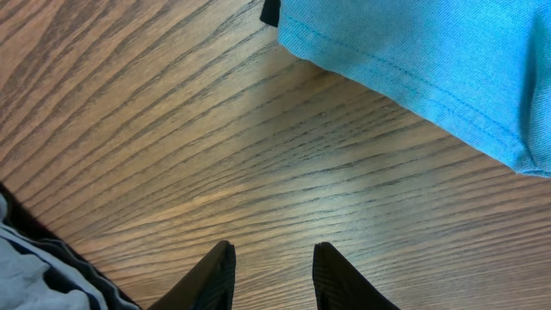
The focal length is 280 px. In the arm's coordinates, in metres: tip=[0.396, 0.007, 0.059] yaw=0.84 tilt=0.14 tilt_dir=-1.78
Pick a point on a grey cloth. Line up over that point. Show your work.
Grey cloth: pixel (26, 292)
Spot straight below the gripper: (288, 161)
Offset right in the image ≈ -0.195 m
Offset up in the image ≈ -0.120 m
Image right, in the arm's axes = (cos(yaw), sin(yaw)) = (cos(0.84), sin(0.84)) = (0.667, 0.745)
Image up, in the arm's axes = (-sin(yaw), cos(yaw)) = (-0.745, 0.667)
Move = offset right · image right + offset up · image up = -0.195 · (0.667, 0.745) + (-0.120) · (-0.745, 0.667) = (-0.041, -0.225) m
Goal = tip + move = (0.396, 0.007) + (-0.041, -0.225) = (0.355, -0.218) m
Distance to move = √((-0.041)² + (-0.225)²) = 0.229 m
Lined up before moving (within 0.02 m)? 0.229 ≥ 0.02, so no
